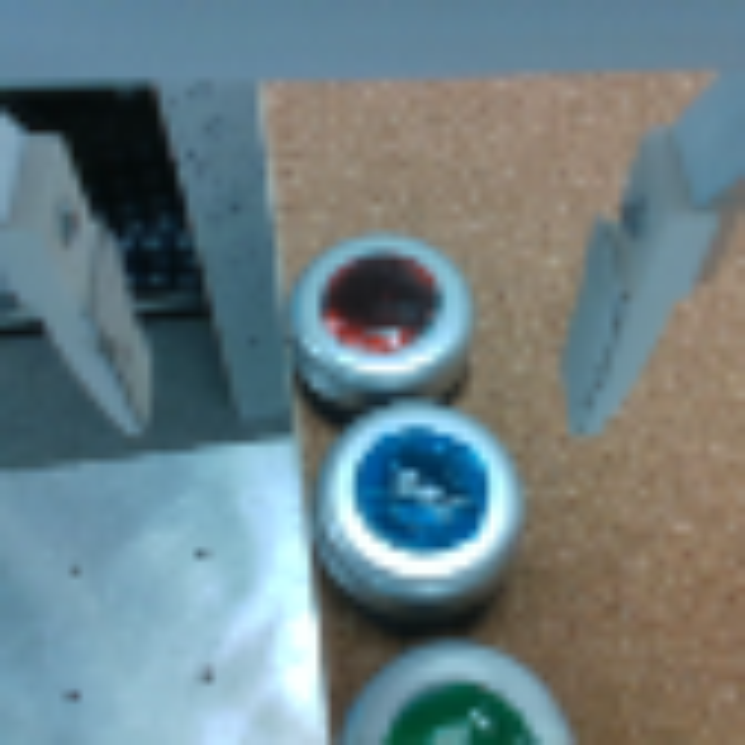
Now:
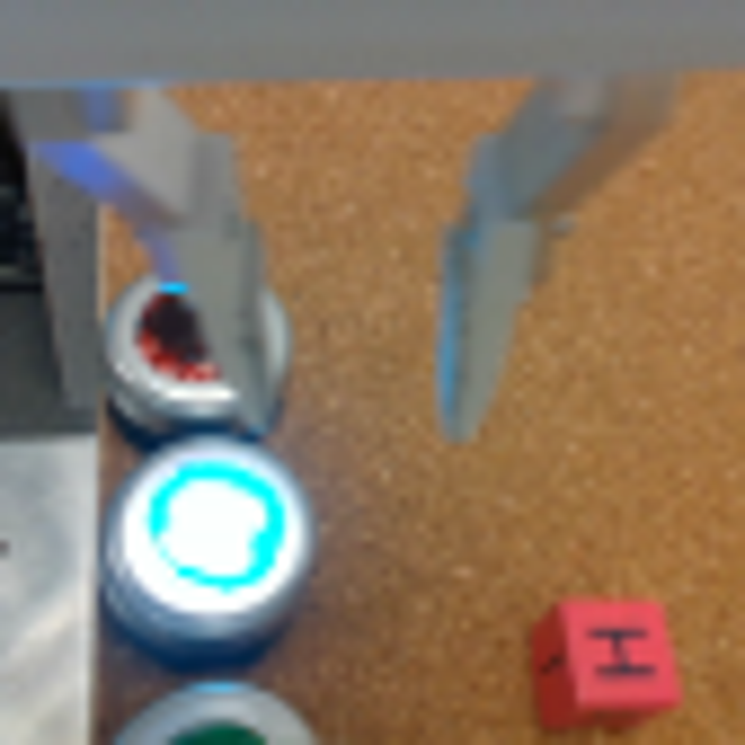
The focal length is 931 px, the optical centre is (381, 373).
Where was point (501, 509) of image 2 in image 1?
[713, 458]
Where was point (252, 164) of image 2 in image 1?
[411, 138]
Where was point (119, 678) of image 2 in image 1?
[345, 647]
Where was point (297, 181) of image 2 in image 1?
[457, 150]
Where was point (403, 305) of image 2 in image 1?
[581, 259]
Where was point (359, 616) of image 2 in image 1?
[575, 575]
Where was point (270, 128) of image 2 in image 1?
[425, 101]
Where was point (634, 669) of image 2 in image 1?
out of view
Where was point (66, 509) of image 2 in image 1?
[256, 510]
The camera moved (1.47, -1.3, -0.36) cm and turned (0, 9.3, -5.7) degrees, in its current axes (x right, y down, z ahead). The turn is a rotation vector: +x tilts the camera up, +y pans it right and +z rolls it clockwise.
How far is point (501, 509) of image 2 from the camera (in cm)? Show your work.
Match in image 1: (713, 458)
Lens distortion: small
Corrected for the turn = (713, 458) rotated by (0, -9.3, 5.7) degrees = (541, 478)
Disparity in x = 541 - 501 = 40 px
Pixels from centre = 541 - 381 = 160 px
Depth = (focal length * move right - pixels from centre * move ahead) / disparity = (931 * 1.47 - 160 * (-0.36)) / 40 = (1368.57 - (-57.6)) / 40 = 1426.17 / 40 = 35.7 cm
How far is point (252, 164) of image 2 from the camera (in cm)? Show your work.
Match in image 1: (411, 138)
Lens distortion: small
Corrected for the turn = (411, 138) rotated by (0, -9.3, 5.7) degrees = (283, 133)
Disparity in x = 283 - 252 = 31 px
Pixels from centre = 283 - 381 = -98 px
Depth = (focal length * move right - pixels from centre * move ahead) / disparity = (931 * 1.47 - (-98) * (-0.36)) / 31 = (1368.57 - 35.28) / 31 = 1333.29 / 31 = 43.0 cm
